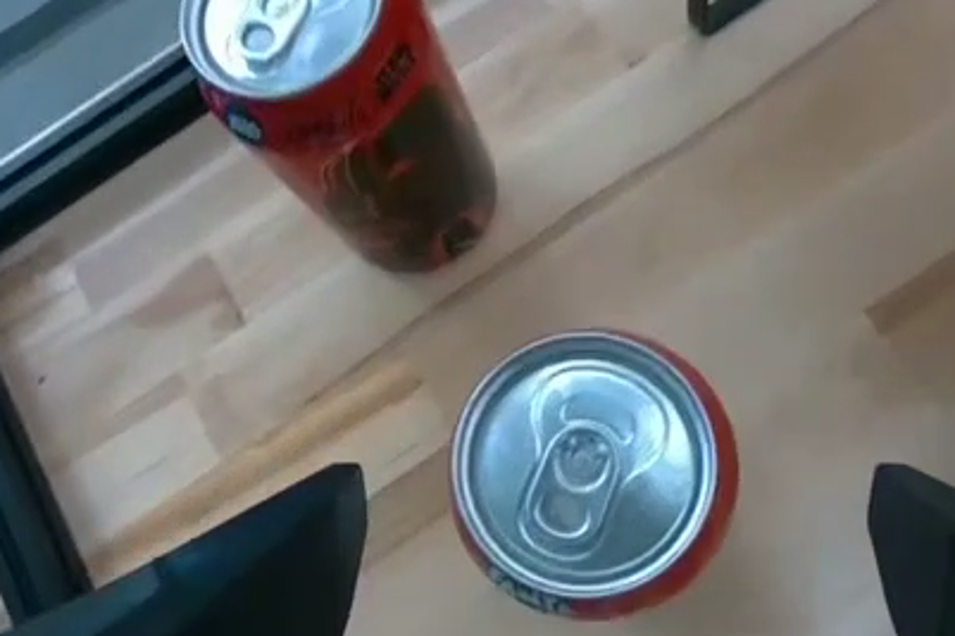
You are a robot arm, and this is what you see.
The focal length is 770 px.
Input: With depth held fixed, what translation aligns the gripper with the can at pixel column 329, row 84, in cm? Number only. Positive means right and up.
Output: [-6.2, 5.5]
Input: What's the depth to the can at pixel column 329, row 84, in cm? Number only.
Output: 18.8
